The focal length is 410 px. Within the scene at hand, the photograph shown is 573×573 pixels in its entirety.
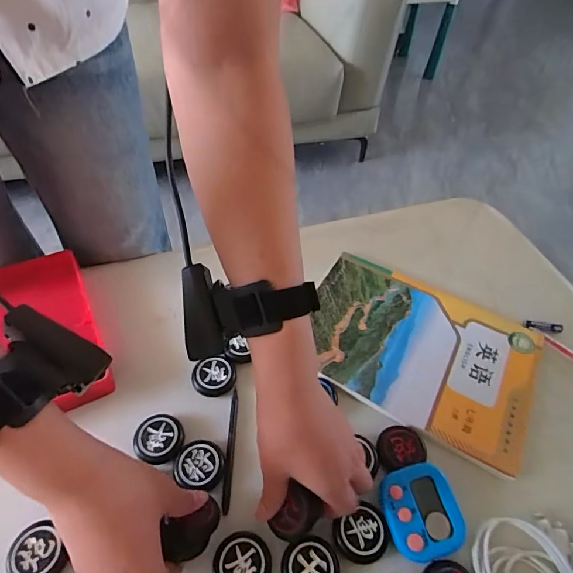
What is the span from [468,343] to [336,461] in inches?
9.69

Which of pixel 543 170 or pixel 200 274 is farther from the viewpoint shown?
pixel 543 170

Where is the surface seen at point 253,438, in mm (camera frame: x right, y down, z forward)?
(-32, 147, 397)

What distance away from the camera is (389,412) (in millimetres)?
409

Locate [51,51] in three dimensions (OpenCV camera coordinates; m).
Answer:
(-0.194, -0.194, 0.338)

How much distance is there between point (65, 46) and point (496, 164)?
5.331ft

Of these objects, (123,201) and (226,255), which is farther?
(123,201)

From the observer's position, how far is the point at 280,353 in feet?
0.908

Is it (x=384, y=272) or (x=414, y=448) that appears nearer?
(x=414, y=448)

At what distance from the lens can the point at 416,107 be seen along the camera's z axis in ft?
6.690

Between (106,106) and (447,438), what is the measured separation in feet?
1.516

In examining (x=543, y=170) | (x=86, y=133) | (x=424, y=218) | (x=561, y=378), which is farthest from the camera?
(x=543, y=170)

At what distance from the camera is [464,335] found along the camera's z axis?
474 millimetres

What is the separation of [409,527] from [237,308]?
9.06 inches

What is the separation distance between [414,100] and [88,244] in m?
1.971

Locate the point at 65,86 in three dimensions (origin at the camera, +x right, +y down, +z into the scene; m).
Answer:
(-0.199, -0.180, 0.371)

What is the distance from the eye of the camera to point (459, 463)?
386 mm

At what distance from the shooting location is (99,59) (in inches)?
14.76

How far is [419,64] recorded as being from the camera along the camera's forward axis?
2.037 metres

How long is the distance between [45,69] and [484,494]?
0.526 m

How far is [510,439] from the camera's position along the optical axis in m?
0.392

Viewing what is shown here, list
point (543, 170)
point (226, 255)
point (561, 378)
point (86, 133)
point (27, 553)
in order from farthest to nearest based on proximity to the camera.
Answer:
point (543, 170)
point (561, 378)
point (86, 133)
point (27, 553)
point (226, 255)

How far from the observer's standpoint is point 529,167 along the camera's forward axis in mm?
1600
